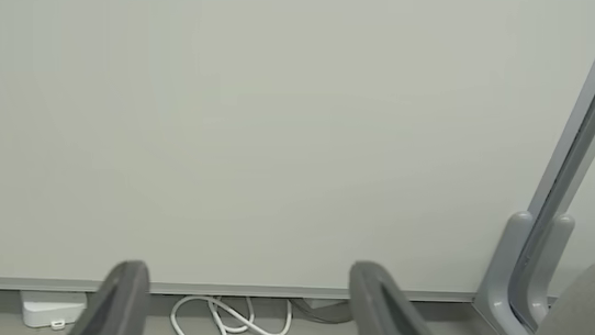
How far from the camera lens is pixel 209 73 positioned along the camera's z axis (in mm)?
672

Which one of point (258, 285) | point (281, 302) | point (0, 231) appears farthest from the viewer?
point (281, 302)

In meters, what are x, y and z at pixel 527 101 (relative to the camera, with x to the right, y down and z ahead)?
(0.321, -0.090, 0.783)

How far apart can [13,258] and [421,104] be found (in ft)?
1.97

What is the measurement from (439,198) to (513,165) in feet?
0.39

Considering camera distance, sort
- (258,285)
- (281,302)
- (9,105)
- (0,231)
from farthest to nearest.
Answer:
(281,302) > (258,285) > (0,231) > (9,105)

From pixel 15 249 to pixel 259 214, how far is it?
34.4 cm

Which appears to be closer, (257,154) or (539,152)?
(257,154)

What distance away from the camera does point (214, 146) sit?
0.71m

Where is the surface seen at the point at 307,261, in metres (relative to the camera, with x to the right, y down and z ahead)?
(0.017, 0.146, 0.820)

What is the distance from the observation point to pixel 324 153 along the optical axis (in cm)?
75.0

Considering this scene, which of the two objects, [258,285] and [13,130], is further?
[258,285]

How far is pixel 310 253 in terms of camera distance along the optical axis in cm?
81.5

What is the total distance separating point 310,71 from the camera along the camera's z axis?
0.70m

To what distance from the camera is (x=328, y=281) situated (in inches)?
33.24

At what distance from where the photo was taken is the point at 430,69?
73.2 cm

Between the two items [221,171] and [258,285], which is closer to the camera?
[221,171]

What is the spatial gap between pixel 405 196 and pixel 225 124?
0.952ft

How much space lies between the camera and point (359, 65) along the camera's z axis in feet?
2.33

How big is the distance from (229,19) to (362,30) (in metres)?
0.16

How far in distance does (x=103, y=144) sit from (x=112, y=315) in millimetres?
634

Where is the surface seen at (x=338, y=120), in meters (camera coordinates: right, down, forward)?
(0.054, -0.061, 0.734)

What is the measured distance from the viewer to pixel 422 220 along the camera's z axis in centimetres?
83.1
